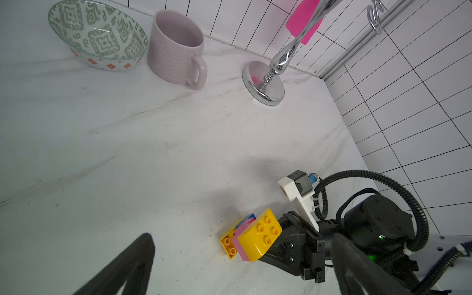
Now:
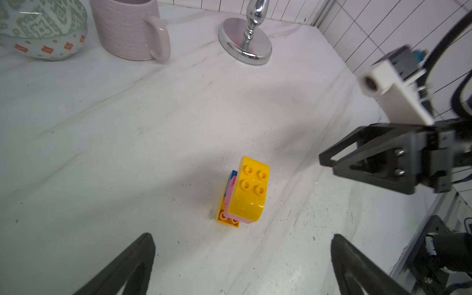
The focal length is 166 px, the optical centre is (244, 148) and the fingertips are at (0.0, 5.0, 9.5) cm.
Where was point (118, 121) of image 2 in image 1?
[150, 133]
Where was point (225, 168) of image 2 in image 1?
[229, 192]
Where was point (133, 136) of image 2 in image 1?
[159, 149]
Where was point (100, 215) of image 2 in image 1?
[121, 213]
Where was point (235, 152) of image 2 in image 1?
[238, 179]
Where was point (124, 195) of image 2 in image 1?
[144, 200]
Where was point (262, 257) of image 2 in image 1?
[246, 279]
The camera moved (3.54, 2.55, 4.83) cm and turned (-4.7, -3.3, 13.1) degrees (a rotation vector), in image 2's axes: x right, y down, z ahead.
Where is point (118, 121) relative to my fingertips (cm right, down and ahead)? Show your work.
Same point in image 1: (150, 133)
Lens distortion: small
Corrected for the turn = (150, 133) rotated by (4.7, 3.3, -13.1) degrees = (159, 140)
Shift in x = 159 - 118 = 41 px
Pixels from centre = 159 - 244 = -85 px
Depth = (focal length × move right - pixels from centre × move ahead) / shift = (166 × 3.54 - (-85) × 4.83) / 41 = (587.64 - (-410.55)) / 41 = 998.19 / 41 = 24.3 cm
Right of the camera ≈ -18.5 cm
Down from the camera ≈ -3.8 cm
From the fingertips = (right, down, depth) - fingertips = (-18.5, -3.8, 24.3) - (0.0, 5.0, 9.5) = (-18.5, -8.8, 14.8) cm
Between the fingers? no
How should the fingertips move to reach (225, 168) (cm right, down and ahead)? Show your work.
Same point in image 1: (229, 192)
Lens distortion: small
Corrected for the turn = (229, 192) rotated by (4.7, 3.3, -13.1) degrees = (247, 179)
Shift in x = 247 - 225 = 22 px
Pixels from centre = 247 - 244 = 3 px
Depth = (focal length × move right - pixels from centre × move ahead) / shift = (166 × 3.54 - 3 × 4.83) / 22 = (587.64 - 14.49) / 22 = 573.15 / 22 = 26.1 cm
Right of the camera ≈ -2.9 cm
Down from the camera ≈ 2.9 cm
From the fingertips = (right, down, depth) - fingertips = (-2.9, 2.9, 26.1) - (0.0, 5.0, 9.5) = (-2.9, -2.1, 16.6) cm
Between the fingers? no
